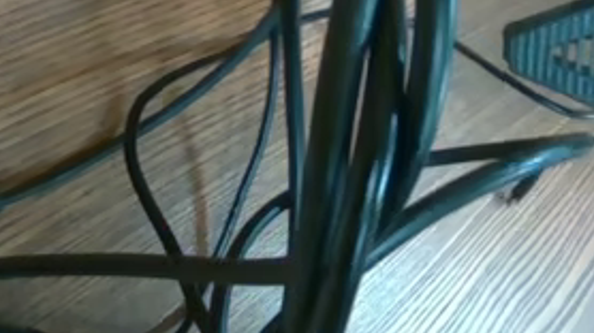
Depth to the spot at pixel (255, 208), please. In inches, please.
I'd estimate 10.3 in.
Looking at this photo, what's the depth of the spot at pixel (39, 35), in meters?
I'd say 0.199 m.
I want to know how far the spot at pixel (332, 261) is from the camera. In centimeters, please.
Roughly 7.9 cm.
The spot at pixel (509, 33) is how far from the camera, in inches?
10.2 in, roughly.
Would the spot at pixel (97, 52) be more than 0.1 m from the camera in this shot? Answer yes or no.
Yes
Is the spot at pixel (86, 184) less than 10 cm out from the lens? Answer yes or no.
No
